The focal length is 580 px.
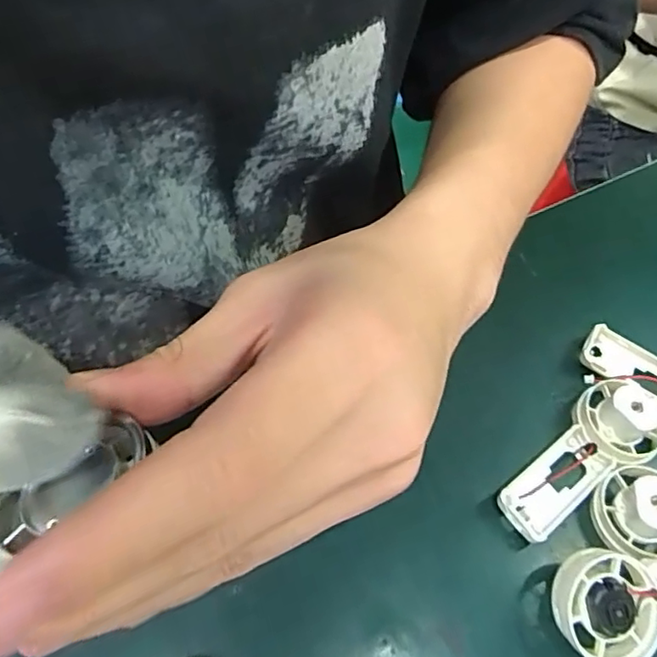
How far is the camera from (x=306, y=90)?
20.9 centimetres

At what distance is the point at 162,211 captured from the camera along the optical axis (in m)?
0.214

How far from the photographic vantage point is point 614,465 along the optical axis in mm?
268

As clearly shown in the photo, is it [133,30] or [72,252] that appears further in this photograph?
[72,252]

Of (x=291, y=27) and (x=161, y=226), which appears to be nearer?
(x=291, y=27)

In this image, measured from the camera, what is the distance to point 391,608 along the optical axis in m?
0.255

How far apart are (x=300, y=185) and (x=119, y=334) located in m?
0.109

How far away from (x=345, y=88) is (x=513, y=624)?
0.228m

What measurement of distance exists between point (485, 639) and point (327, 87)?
0.229m

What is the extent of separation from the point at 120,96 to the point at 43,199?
40 mm

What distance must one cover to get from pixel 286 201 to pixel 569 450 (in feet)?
0.587

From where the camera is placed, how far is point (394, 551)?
267mm

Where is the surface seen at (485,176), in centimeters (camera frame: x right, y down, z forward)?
(6.4, -6.2, 22.9)

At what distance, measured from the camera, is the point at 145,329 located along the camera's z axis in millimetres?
262

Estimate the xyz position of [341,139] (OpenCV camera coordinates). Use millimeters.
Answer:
(6, -82, 241)

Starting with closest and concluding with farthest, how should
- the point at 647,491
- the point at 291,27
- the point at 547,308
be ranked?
the point at 291,27
the point at 647,491
the point at 547,308

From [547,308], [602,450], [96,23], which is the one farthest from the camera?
[547,308]

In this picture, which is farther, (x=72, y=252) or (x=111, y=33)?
(x=72, y=252)

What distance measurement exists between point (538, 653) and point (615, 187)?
10.53 inches

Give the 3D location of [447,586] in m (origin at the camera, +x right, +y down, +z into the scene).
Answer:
(0.051, 0.108, 0.260)

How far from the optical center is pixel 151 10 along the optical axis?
0.162m

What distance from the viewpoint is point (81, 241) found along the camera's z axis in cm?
18.7

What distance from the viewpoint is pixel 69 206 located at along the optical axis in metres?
0.177
